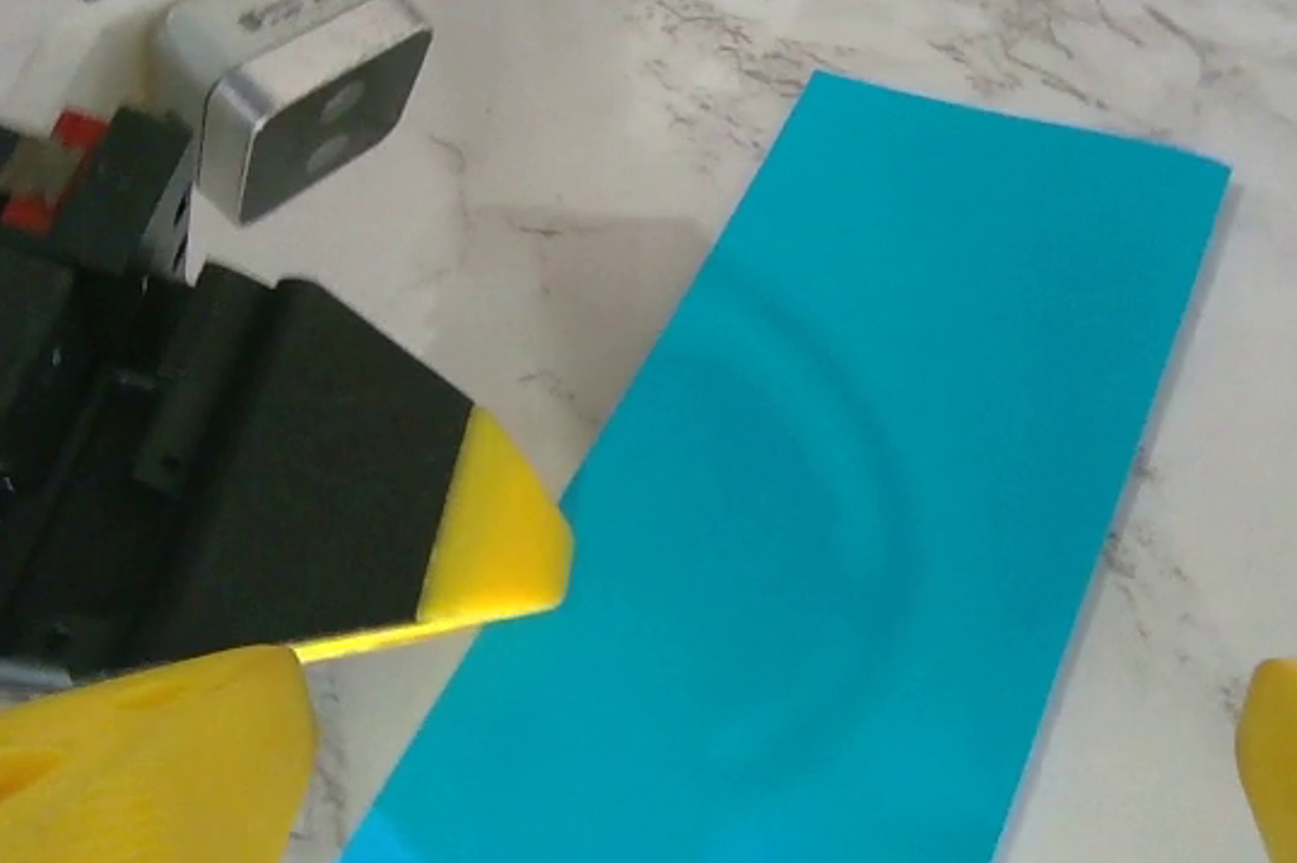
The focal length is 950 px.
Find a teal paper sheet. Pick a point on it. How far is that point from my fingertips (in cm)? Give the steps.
Where the fingertips would meet: at (777, 704), depth ≈ 9.3 cm
Teal paper sheet: at (844, 500), depth ≈ 18.9 cm
Ahead = object depth - fingertip depth = 18.9 - 9.3 = 9.6 cm
Right of the fingertips ≈ 1.4 cm
Down from the fingertips ≈ -0.4 cm
Total distance = sqrt(ahead^2 + right^2 + down^2) = sqrt(9.6^2 + 1.4^2 + (-0.4)^2) = 9.7 cm
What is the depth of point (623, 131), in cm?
24.6
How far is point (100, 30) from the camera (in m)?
0.146
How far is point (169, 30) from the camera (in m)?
0.151
